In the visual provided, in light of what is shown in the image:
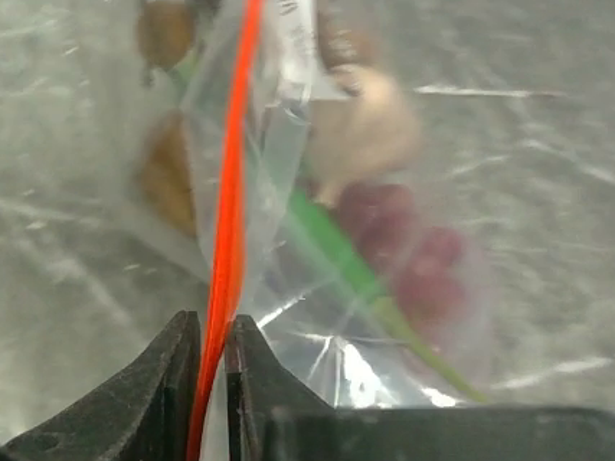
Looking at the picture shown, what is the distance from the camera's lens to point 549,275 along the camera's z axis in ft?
1.183

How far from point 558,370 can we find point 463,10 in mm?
262

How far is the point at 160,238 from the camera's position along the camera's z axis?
0.310 meters

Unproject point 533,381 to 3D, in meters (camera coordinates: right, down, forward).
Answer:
(0.112, 0.075, 0.324)

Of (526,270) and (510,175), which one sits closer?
(526,270)

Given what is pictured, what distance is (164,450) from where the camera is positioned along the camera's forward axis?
0.270 ft

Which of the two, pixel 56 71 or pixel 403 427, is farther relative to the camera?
pixel 56 71

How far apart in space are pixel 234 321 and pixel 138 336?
0.163 m

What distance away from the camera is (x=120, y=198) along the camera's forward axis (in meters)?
0.315

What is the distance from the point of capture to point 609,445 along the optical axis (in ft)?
0.117

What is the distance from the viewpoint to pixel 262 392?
0.303ft

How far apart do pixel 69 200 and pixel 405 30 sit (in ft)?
0.837

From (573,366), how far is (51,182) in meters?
0.285

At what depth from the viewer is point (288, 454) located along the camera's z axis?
3.3 cm

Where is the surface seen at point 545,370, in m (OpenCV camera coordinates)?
(0.119, 0.071, 0.329)

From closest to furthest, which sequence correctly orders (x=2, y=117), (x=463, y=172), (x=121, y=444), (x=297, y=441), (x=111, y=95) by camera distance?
1. (x=297, y=441)
2. (x=121, y=444)
3. (x=2, y=117)
4. (x=111, y=95)
5. (x=463, y=172)

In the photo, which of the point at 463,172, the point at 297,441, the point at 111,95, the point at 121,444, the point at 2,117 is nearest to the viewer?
the point at 297,441

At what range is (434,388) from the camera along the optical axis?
302 mm

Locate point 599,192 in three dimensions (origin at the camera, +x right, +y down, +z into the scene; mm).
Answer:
(176, -23, 403)

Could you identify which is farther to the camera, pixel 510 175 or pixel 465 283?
pixel 510 175

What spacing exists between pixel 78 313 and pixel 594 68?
38.7 cm

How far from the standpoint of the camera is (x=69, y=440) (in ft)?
0.236

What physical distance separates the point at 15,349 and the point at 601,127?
1.252 ft
